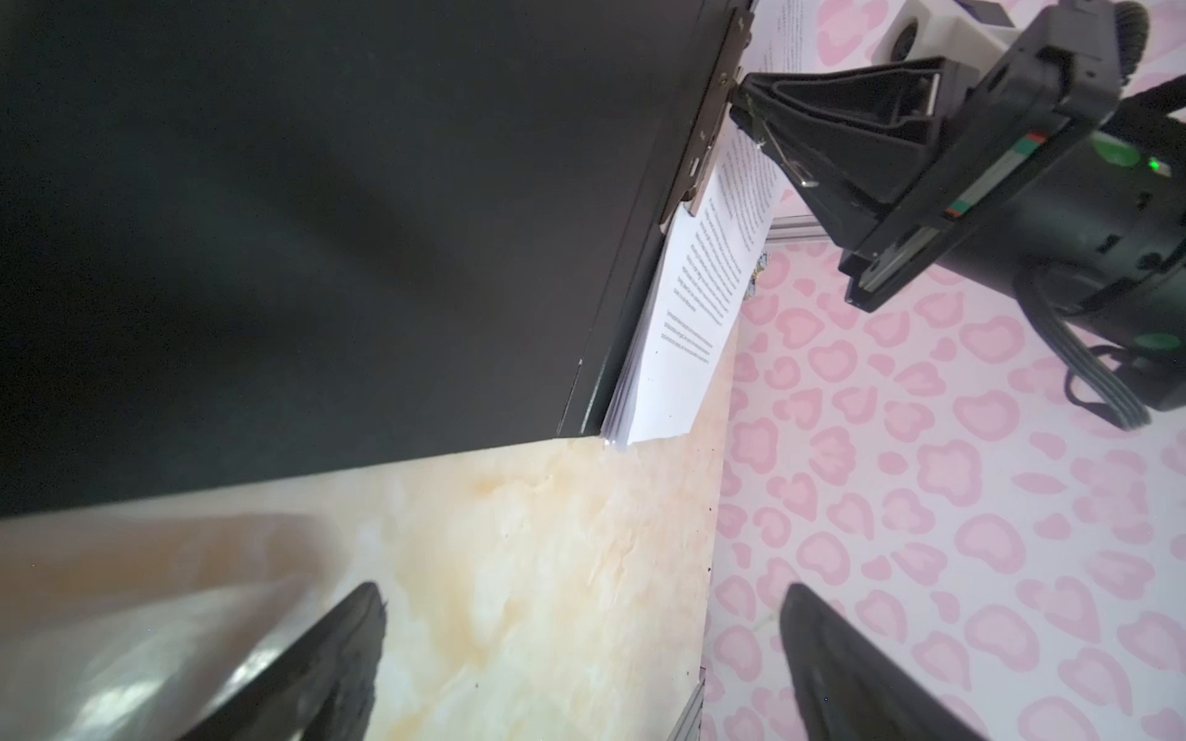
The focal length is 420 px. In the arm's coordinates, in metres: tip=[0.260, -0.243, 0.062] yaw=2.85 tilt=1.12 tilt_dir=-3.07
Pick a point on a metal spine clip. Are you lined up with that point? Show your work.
Metal spine clip: pixel (705, 147)
Going straight down, the gripper lands at: (399, 548)
Gap right in the picture: about 0.151 m
Gap up in the picture: about 0.139 m
Picture right, in the arm's axes = (cos(yaw), sin(yaw)) = (cos(2.85), sin(2.85)) = (-0.958, 0.287)
Picture up, in the arm's axes = (-sin(yaw), cos(yaw)) = (-0.287, -0.958)
Move = gap right * picture right + gap up * picture up = 0.151 * (-0.958, 0.287) + 0.139 * (-0.287, -0.958) = (-0.185, -0.090) m
Target = tip + move = (0.260, -0.243) + (-0.185, -0.090) = (0.075, -0.333) m
Distance to move = sqrt((-0.185)^2 + (-0.090)^2) = 0.206 m
Lined up (within 0.02 m)? 0.206 >= 0.02, so no
